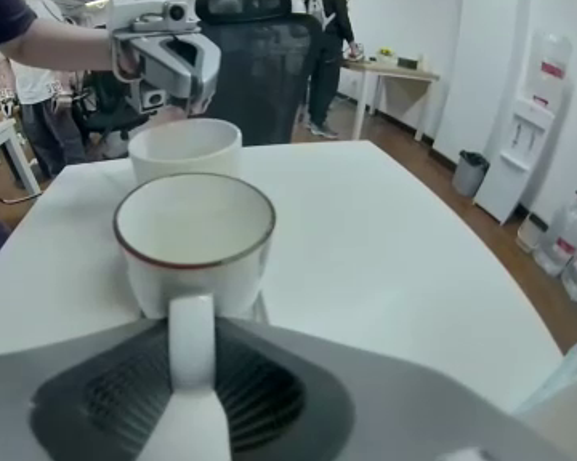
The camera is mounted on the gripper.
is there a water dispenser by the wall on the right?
Yes, there is.
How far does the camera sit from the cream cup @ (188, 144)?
17 cm
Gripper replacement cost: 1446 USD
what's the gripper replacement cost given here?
The gripper replacement cost is 1446 USD.
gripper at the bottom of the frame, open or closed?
Closed on the cup's handle.
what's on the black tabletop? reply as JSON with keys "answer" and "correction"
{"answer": "two cups", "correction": "the tabletop is white, not black"}
